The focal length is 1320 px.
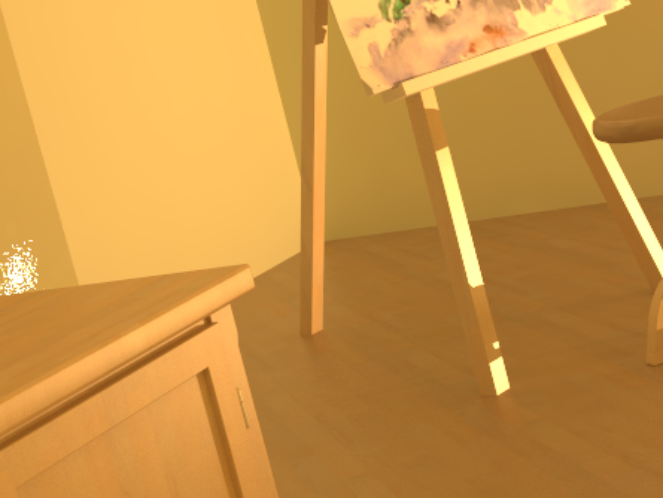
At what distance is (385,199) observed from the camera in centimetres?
534

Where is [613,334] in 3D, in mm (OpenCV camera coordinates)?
(679, 209, 3335)

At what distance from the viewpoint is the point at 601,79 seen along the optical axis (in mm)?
4800

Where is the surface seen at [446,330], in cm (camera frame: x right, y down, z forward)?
(31, 23, 373)

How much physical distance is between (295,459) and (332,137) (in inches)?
102

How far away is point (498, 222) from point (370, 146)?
62cm

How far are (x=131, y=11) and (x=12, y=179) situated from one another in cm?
268

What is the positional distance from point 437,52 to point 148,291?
6.09 feet

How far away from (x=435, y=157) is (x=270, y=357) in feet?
3.36

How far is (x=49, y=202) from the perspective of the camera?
2162 millimetres

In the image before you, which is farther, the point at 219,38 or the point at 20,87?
the point at 219,38

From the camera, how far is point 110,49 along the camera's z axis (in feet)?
14.9

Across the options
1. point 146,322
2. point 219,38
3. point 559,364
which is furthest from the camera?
point 219,38

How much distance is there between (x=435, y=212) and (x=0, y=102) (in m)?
1.31

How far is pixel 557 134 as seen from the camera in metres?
4.93

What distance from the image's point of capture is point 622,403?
2852 mm

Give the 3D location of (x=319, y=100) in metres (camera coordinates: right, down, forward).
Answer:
(-0.04, -0.42, 3.74)

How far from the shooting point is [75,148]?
14.2ft

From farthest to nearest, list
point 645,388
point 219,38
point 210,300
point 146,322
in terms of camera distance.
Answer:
point 219,38 > point 645,388 > point 210,300 > point 146,322

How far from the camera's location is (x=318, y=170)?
383 cm

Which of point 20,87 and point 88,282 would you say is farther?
point 88,282

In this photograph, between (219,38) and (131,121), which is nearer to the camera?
(131,121)

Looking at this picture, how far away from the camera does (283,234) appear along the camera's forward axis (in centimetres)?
534
